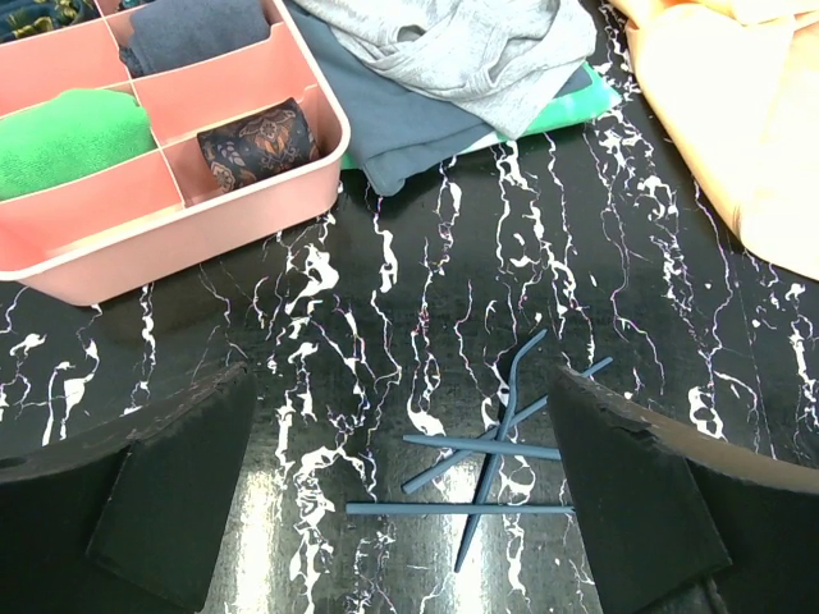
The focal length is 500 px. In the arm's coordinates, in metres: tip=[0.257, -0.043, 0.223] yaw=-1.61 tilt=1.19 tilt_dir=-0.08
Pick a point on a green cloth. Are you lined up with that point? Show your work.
Green cloth: at (81, 133)
Where the gripper would land if lowered straight down: (374, 435)
Offset right in the image: about -0.193 m
Offset up in the image: about 0.172 m
Image right, in the arm's axes = (cos(yaw), sin(yaw)) = (cos(-1.61), sin(-1.61)) = (-0.039, -0.999)
Image up, in the arm's axes = (-sin(yaw), cos(yaw)) = (0.999, -0.039)
Move = offset right * image right + offset up * image up = -0.193 * (-0.039, -0.999) + 0.172 * (0.999, -0.039) = (0.179, 0.186) m
Target = tip + move = (0.257, -0.043) + (0.179, 0.186) = (0.436, 0.143) m
Length of the move = sqrt(0.179^2 + 0.186^2) = 0.258 m
Lined up (within 0.02 m)? 0.258 >= 0.02, so no
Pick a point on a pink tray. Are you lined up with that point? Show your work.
Pink tray: at (97, 248)
Where the gripper would land if lowered straight down: (374, 435)
Offset right in the image: about -0.170 m
Offset up in the image: about 0.095 m
Image right, in the arm's axes = (cos(yaw), sin(yaw)) = (cos(-1.61), sin(-1.61)) = (-0.039, -0.999)
Image up, in the arm's axes = (-sin(yaw), cos(yaw)) = (0.999, -0.039)
Move = offset right * image right + offset up * image up = -0.170 * (-0.039, -0.999) + 0.095 * (0.999, -0.039) = (0.102, 0.166) m
Target = tip + move = (0.257, -0.043) + (0.102, 0.166) = (0.359, 0.123) m
Length of the move = sqrt(0.102^2 + 0.166^2) = 0.195 m
Lined up (within 0.02 m)? 0.195 >= 0.02, so no
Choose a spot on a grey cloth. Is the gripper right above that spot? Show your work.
Grey cloth: at (495, 58)
Where the gripper would land if lowered straight down: (374, 435)
Offset right in the image: about 0.082 m
Offset up in the image: about 0.286 m
Image right, in the arm's axes = (cos(yaw), sin(yaw)) = (cos(-1.61), sin(-1.61)) = (-0.039, -0.999)
Image up, in the arm's axes = (-sin(yaw), cos(yaw)) = (0.999, -0.039)
Move = offset right * image right + offset up * image up = 0.082 * (-0.039, -0.999) + 0.286 * (0.999, -0.039) = (0.283, -0.093) m
Target = tip + move = (0.257, -0.043) + (0.283, -0.093) = (0.540, -0.136) m
Length of the move = sqrt(0.283^2 + (-0.093)^2) = 0.298 m
Lined up (within 0.02 m)? 0.298 >= 0.02, so no
